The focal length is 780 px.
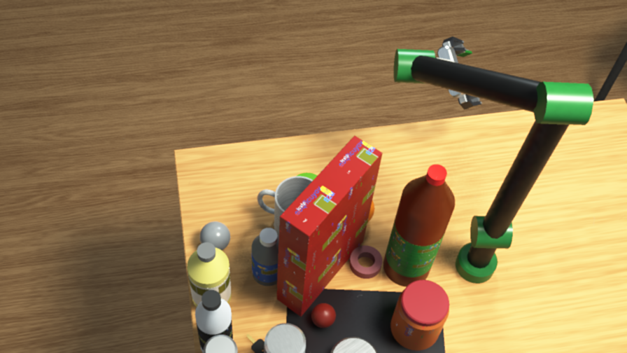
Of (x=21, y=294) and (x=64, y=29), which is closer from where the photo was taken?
(x=21, y=294)

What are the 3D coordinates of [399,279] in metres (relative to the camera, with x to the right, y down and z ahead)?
(0.156, 0.186, 1.423)

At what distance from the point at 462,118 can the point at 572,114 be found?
657 millimetres

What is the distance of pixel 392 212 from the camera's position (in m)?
1.528

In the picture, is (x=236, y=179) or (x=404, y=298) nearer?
(x=404, y=298)

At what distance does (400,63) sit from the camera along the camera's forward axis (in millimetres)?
1275

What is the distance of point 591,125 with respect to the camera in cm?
167.8

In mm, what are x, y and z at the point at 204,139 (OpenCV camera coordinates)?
(-352, -121, 2535)

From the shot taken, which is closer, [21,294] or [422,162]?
[422,162]

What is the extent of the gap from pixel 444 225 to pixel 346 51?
1600mm

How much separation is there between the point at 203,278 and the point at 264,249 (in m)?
0.118

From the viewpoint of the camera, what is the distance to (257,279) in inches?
55.90

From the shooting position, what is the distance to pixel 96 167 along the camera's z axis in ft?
8.042

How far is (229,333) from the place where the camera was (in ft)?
4.222

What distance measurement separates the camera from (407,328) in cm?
130.9

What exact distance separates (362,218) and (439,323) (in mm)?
224

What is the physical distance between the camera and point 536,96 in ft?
3.439
